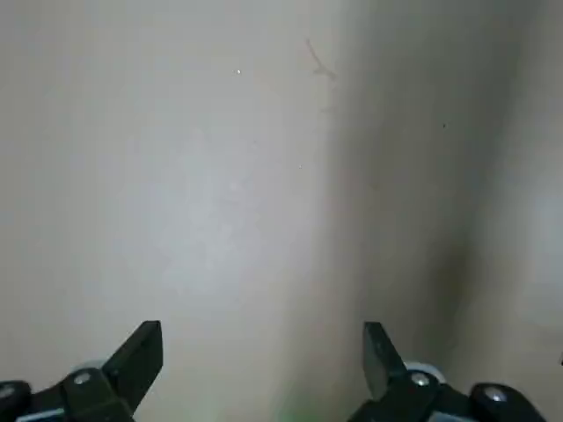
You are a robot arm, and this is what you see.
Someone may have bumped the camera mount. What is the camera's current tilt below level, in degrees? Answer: Approximately 78°.
